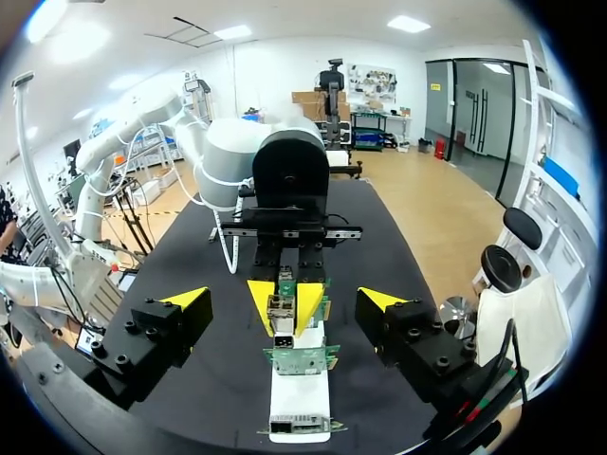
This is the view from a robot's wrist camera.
**Say which is more distant from the camera: the spot at 421,192 or the spot at 301,58. Return JSON.**
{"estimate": "spot at 301,58"}

**What's the distance to the spot at 234,306 from the camera position? Report lengths in millimetres. Return JSON.**
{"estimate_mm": 335}

**Quick one: depth of the spot at 432,174? Report lengths in millimetres. Return JSON.**
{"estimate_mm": 2510}

**How far away does the spot at 407,272 sit from the point where this was shot? Report lengths in millimetres. Return JSON.**
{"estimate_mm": 357}

**Tell me if the spot at 398,242 is nearer to the camera than 900 mm. Return JSON.**
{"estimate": true}

**distance from camera to the spot at 244,345? Report lengths in millimetres. Return JSON.**
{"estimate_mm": 271}

**What's the distance between the spot at 407,272 and the spot at 301,58? Report lengths in millimetres. Return JSON.**
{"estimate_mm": 3926}

